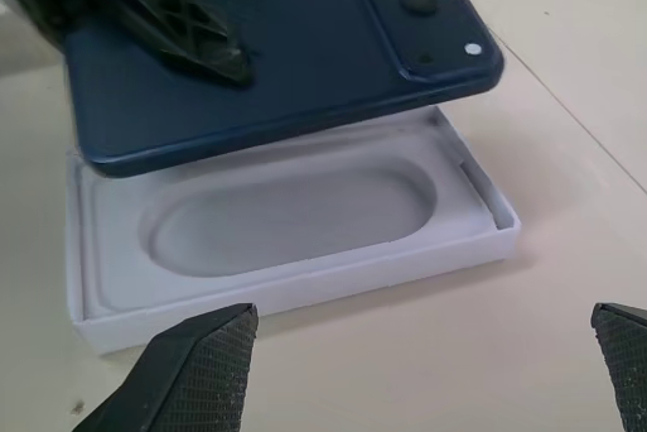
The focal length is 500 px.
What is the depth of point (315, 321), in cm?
20.4
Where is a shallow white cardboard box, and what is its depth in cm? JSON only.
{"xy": [370, 205], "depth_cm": 24.1}
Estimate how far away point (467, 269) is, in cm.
22.6
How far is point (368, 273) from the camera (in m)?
0.21
